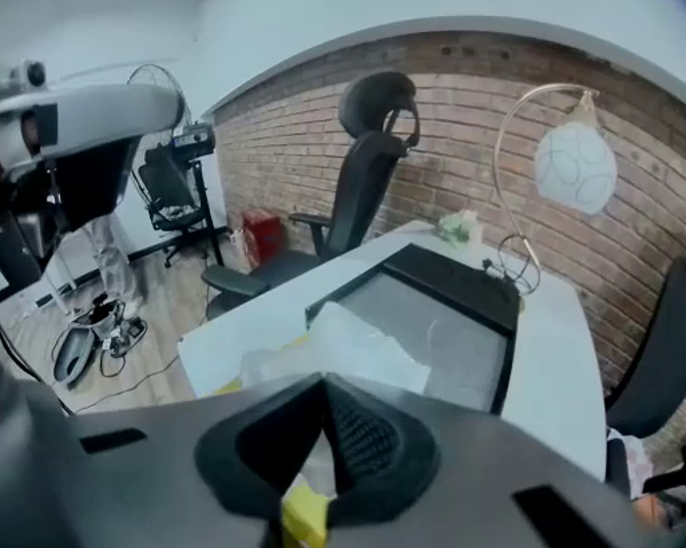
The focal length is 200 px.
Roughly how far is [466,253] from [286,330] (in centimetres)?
55.6

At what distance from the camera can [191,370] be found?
0.697 ft

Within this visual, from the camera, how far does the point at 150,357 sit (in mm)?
864

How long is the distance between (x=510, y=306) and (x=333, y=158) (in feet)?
3.173

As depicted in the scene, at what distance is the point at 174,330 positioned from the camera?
3.443 ft

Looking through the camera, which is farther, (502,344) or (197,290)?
(197,290)

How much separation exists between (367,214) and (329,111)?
26.70 inches

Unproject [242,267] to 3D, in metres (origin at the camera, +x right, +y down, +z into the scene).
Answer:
(-0.907, -0.055, 1.694)

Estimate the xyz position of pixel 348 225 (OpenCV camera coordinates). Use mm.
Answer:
(12, -103, 418)

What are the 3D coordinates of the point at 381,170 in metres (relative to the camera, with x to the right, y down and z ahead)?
(0.099, -0.256, 0.466)

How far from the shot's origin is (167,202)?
1493mm

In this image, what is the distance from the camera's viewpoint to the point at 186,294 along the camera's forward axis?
131.8cm

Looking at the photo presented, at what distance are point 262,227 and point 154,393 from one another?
3.985 ft

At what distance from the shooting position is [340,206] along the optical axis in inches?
15.42

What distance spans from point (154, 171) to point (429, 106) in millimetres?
2189

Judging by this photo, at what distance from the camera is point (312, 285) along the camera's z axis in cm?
37.2

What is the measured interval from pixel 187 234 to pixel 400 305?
8.034ft

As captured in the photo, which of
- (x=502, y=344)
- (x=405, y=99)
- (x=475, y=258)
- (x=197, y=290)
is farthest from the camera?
(x=197, y=290)

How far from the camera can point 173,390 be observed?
2.493ft

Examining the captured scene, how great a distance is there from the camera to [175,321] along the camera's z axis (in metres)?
1.106

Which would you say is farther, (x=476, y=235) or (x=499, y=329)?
(x=476, y=235)

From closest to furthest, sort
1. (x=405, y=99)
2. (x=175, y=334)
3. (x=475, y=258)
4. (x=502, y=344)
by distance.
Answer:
1. (x=502, y=344)
2. (x=405, y=99)
3. (x=475, y=258)
4. (x=175, y=334)

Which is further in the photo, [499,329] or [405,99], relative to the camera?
[405,99]
